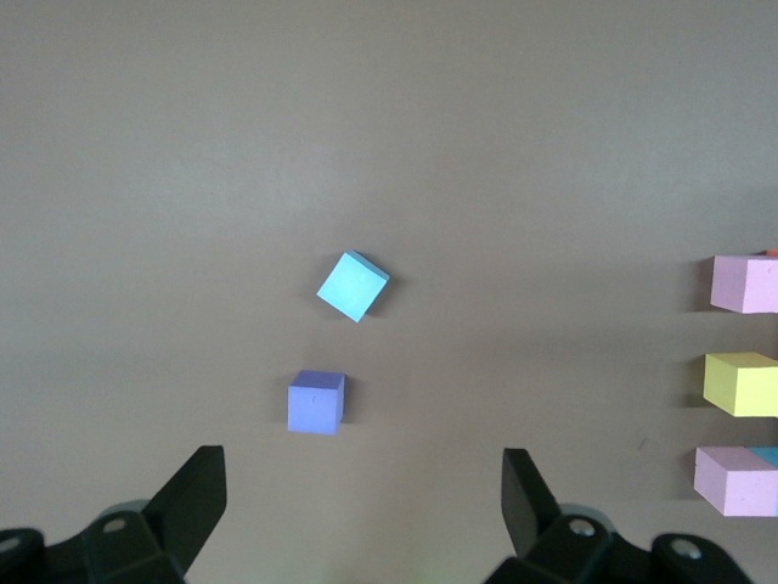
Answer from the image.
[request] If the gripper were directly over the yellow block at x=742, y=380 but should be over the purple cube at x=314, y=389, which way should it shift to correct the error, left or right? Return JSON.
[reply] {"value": "left"}
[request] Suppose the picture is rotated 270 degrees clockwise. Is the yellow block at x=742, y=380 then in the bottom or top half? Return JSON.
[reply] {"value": "top"}
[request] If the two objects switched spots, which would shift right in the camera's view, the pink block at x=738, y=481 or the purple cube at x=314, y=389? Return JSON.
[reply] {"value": "the purple cube"}
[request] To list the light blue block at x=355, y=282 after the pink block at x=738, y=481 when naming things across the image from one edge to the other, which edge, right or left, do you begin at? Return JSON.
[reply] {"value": "right"}
